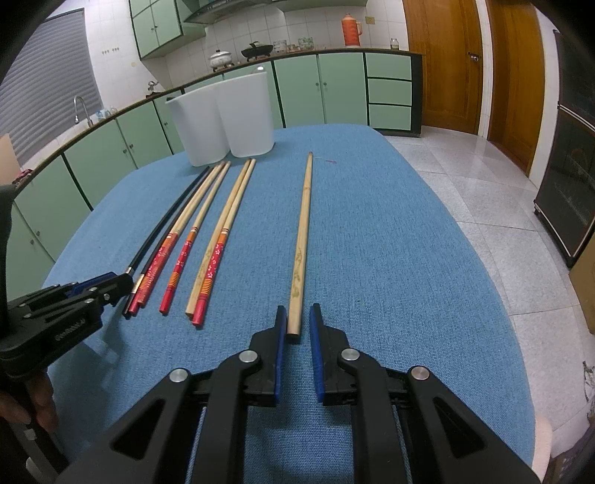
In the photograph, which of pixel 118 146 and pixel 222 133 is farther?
pixel 118 146

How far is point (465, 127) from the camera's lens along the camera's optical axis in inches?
70.58

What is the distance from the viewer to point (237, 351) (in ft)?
0.38

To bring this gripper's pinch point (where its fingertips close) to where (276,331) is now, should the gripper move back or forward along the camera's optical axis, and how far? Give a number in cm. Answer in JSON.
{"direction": "back", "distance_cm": 3.7}

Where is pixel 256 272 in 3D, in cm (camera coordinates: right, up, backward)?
(-2.8, -1.3, -15.5)

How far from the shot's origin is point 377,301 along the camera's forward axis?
0.414 ft

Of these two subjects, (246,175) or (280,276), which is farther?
(246,175)

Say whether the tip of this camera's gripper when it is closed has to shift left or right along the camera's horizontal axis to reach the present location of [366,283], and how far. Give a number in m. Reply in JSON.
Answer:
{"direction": "right", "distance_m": 0.041}

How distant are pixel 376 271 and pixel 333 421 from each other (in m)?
0.09

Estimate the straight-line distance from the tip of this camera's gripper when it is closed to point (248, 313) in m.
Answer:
0.03

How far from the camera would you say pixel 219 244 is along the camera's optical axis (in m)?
0.18

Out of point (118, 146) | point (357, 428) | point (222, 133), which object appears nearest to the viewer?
point (357, 428)

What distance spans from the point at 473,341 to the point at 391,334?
5.3 cm

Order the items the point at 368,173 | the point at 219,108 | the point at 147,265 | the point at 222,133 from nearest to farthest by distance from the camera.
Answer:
the point at 147,265 < the point at 368,173 < the point at 219,108 < the point at 222,133

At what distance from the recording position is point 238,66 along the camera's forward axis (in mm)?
1425

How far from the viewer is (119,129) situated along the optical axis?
1.07m

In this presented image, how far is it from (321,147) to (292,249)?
20.2cm

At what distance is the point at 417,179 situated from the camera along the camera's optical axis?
0.703 ft

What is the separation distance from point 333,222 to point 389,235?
0.05 meters

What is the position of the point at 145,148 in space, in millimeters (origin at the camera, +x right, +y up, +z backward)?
(-1197, 826, -1361)

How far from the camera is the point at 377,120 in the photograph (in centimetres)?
161.3

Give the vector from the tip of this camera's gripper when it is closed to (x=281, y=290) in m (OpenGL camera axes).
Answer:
(-0.011, 0.013, -0.012)

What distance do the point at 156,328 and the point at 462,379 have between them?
0.626 feet

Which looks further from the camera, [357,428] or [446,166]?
[446,166]

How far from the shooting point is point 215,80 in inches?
60.01

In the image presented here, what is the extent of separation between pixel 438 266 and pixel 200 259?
0.588 feet

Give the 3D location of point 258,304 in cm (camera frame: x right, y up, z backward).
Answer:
(-2.4, -3.1, -13.7)
